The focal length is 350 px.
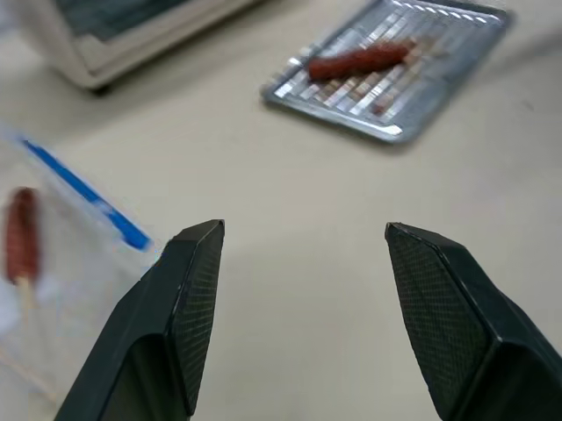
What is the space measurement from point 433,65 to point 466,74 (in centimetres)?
2.8

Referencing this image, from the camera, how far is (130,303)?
0.063 metres

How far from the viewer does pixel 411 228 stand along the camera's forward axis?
9.2cm

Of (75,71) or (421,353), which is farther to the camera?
(75,71)

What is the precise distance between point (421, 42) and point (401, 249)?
293 mm

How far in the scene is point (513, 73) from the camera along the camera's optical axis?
285mm

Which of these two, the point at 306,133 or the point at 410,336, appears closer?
the point at 410,336

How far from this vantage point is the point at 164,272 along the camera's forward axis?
2.68 inches

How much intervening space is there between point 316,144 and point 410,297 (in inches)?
8.00

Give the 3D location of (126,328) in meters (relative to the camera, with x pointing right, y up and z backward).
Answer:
(-0.025, -0.020, -0.058)

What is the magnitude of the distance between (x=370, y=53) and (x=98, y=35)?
25.6cm

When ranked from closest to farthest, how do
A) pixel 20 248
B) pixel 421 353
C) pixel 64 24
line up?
pixel 421 353
pixel 20 248
pixel 64 24

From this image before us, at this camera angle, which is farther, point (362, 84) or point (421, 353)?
point (362, 84)

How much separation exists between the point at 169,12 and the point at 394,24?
8.92 inches

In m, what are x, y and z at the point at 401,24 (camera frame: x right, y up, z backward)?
(0.127, 0.185, -0.336)

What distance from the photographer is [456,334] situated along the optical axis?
65mm

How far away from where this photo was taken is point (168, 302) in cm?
6.2

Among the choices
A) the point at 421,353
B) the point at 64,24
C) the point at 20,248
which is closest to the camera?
the point at 421,353

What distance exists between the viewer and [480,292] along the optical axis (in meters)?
0.063

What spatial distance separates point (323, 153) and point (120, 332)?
228 millimetres

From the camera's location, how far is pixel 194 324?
7.0 centimetres

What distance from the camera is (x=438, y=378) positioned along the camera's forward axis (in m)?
0.071

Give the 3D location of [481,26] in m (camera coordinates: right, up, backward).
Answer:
(0.192, 0.171, -0.310)
